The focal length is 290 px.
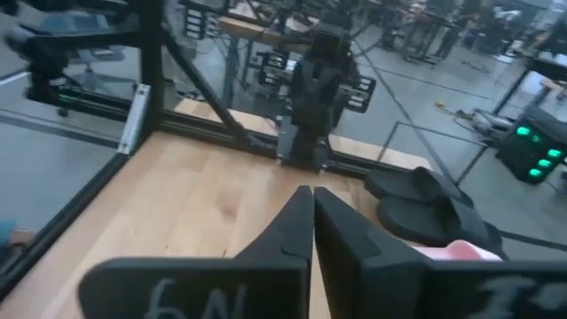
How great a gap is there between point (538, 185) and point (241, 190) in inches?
138.51

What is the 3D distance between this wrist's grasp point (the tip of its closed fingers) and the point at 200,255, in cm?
37.7

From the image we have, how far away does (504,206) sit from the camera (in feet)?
8.01

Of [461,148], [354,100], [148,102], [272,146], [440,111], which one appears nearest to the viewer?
[354,100]

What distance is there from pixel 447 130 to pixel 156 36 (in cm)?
364.5

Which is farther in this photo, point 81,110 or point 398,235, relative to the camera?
point 81,110

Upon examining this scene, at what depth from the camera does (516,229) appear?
7.328 ft

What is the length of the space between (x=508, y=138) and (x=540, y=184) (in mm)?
550

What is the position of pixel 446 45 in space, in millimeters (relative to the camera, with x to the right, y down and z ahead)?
(2438, -1674, 4361)

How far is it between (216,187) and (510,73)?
4.48 meters

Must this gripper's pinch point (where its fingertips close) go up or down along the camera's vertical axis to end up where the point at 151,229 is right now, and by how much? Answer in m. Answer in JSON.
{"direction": "down", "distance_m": 0.095}

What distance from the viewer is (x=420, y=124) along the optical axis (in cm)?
336.8

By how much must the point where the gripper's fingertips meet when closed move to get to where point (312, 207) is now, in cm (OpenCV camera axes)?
(-0.2, -0.2, -1.8)

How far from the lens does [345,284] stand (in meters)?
0.07

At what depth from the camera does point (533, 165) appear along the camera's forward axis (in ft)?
9.28

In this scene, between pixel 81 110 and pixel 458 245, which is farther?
pixel 81 110

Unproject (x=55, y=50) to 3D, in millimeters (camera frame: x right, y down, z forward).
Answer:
(-464, -213, 576)

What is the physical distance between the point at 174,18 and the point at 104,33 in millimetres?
160

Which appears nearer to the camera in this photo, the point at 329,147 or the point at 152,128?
the point at 152,128

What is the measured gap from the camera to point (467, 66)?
4139 millimetres

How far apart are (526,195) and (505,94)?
1.68 metres

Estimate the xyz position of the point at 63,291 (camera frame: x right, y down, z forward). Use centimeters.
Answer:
(-27.1, 16.6, 34.9)

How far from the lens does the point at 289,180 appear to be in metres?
0.63

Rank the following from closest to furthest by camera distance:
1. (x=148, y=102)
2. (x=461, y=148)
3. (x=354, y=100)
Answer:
(x=354, y=100)
(x=148, y=102)
(x=461, y=148)

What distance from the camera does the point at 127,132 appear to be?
57.1 cm

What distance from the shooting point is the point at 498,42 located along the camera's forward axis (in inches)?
150.29

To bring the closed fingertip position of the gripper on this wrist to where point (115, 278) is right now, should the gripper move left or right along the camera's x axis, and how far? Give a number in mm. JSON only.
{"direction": "left", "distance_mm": 31}
